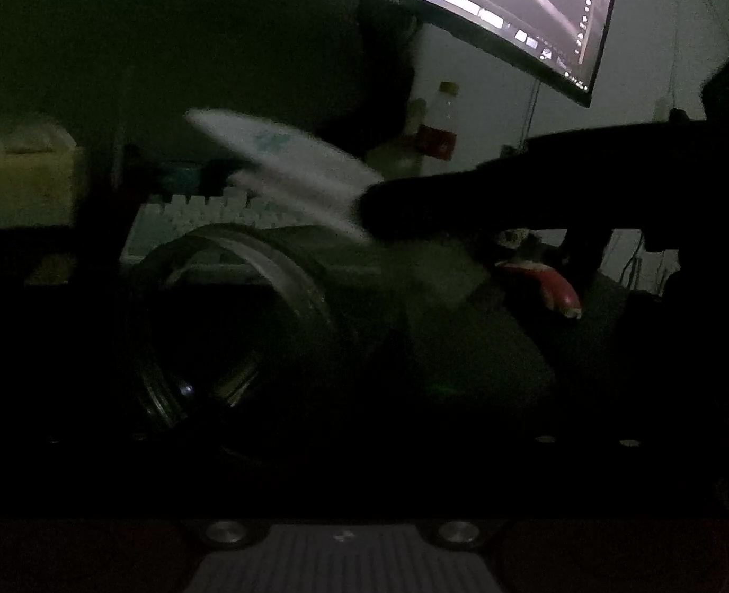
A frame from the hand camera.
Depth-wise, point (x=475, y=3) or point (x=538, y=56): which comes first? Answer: point (x=475, y=3)
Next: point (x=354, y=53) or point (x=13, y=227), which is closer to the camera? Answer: point (x=13, y=227)
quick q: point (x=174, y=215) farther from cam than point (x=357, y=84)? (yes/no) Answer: no
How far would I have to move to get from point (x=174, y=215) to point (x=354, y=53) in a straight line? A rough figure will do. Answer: approximately 376 millimeters
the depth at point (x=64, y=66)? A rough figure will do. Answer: approximately 348 millimeters
